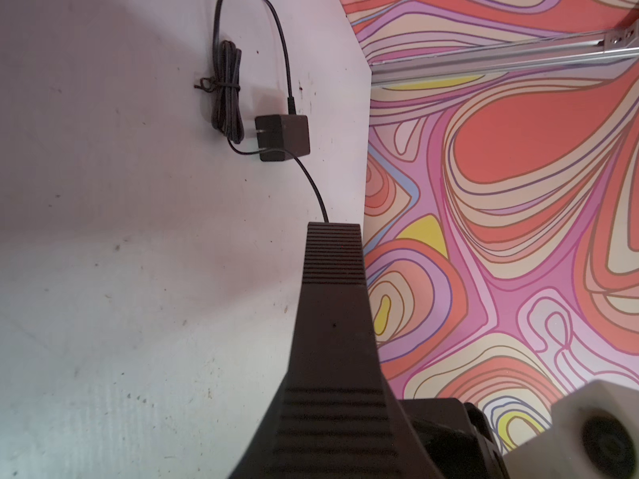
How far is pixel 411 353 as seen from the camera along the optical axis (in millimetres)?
613

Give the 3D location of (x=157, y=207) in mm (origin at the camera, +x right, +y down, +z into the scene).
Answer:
(-92, -17, 159)

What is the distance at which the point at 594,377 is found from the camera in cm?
47.5

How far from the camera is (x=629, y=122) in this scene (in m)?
0.440

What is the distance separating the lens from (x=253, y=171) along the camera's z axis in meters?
0.232

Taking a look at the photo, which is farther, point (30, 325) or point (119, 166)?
point (119, 166)

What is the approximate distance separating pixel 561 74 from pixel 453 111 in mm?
189

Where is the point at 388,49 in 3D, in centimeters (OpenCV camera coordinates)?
(14.1, -36.1, 53.2)

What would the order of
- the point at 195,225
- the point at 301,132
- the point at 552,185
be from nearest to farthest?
the point at 195,225 → the point at 301,132 → the point at 552,185

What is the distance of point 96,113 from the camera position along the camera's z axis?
0.128m

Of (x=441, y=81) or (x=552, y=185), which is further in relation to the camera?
(x=441, y=81)

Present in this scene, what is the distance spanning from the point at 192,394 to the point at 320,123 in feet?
0.984

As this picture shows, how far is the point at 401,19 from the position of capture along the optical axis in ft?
1.483

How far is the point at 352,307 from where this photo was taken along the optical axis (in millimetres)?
86

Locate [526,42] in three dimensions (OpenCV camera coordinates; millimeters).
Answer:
(389, -345, 476)

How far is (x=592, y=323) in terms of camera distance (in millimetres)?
472

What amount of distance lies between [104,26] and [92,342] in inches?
5.48

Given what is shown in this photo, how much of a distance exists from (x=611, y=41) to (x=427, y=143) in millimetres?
319

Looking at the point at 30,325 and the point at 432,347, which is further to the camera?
the point at 432,347

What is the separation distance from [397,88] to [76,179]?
2.065ft

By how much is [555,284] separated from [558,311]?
0.050 metres

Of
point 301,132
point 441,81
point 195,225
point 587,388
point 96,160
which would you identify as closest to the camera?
point 587,388

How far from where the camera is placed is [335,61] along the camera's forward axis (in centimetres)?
37.4
